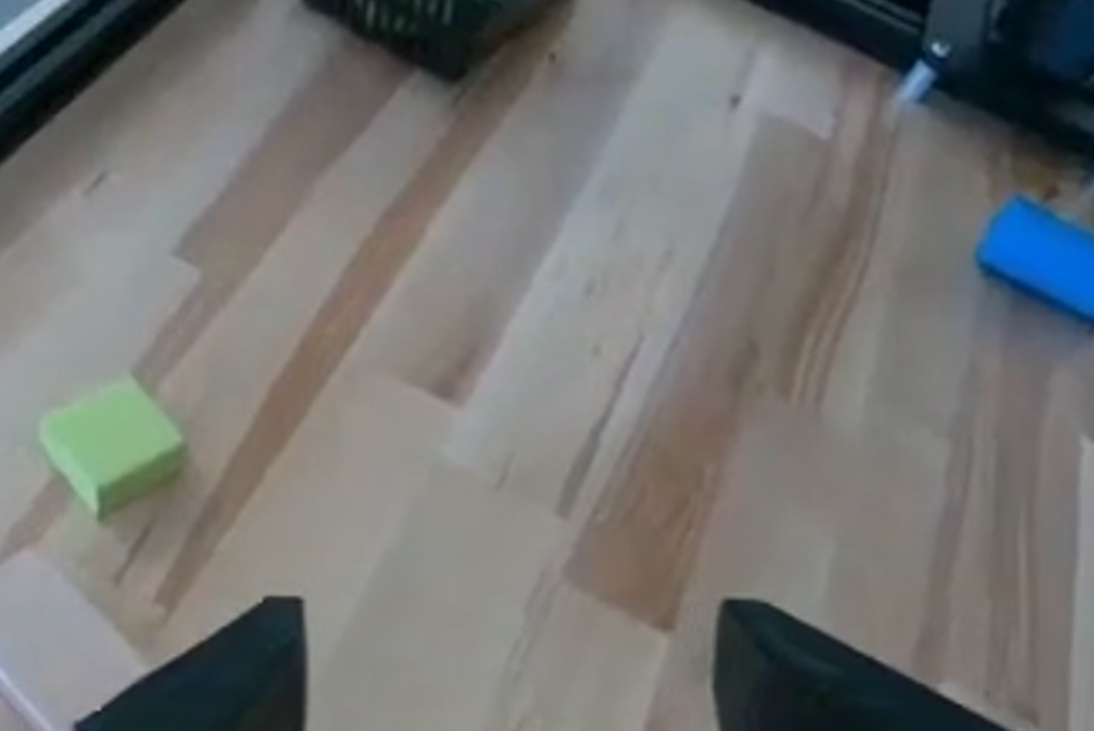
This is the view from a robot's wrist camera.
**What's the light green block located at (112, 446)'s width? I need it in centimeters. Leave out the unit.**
3.5

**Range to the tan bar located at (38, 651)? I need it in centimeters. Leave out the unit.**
28.0

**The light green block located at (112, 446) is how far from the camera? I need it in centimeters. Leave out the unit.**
31.7

